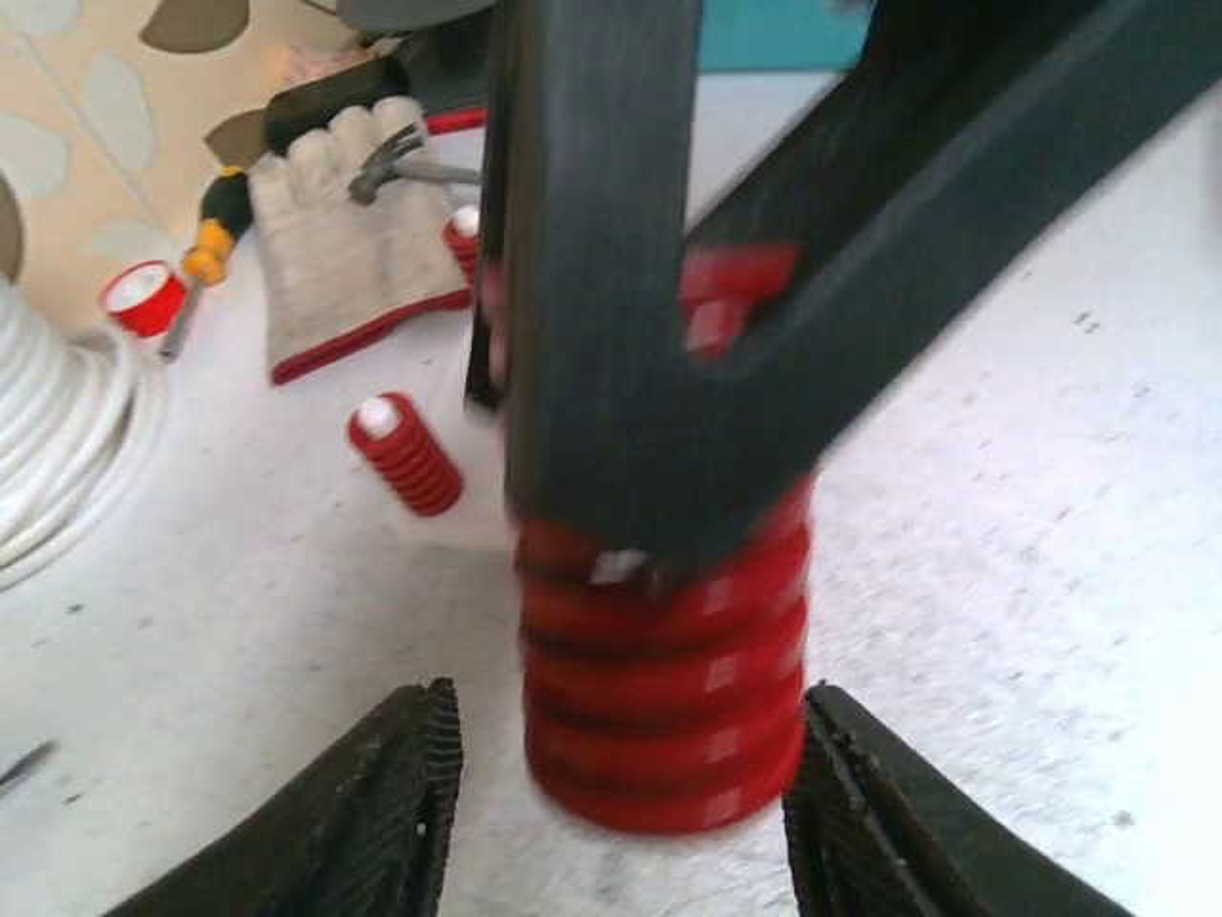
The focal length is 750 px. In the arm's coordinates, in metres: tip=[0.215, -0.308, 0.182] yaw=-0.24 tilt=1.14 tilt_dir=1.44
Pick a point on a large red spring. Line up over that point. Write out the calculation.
Large red spring: pixel (659, 696)
Going straight down, the gripper lands at: (628, 729)
Offset right in the image ≈ 0.010 m
Offset up in the image ≈ -0.009 m, ignoring height (the point only appears above the landing spot because of the viewpoint)
Image right, in the arm's axes = (cos(yaw), sin(yaw)) = (cos(-0.24), sin(-0.24)) = (0.971, -0.238)
Image up, in the arm's axes = (-sin(yaw), cos(yaw)) = (0.238, 0.971)
Move = offset right * image right + offset up * image up = 0.010 * (0.971, -0.238) + (-0.009) * (0.238, 0.971) = (0.008, -0.011) m
New position = tip + move = (0.215, -0.308) + (0.008, -0.011) = (0.223, -0.319) m
Length of the move = sqrt(0.008^2 + (-0.011)^2) = 0.014 m
Lined up to begin with (within 0.02 m)? 0.014 < 0.02, so yes
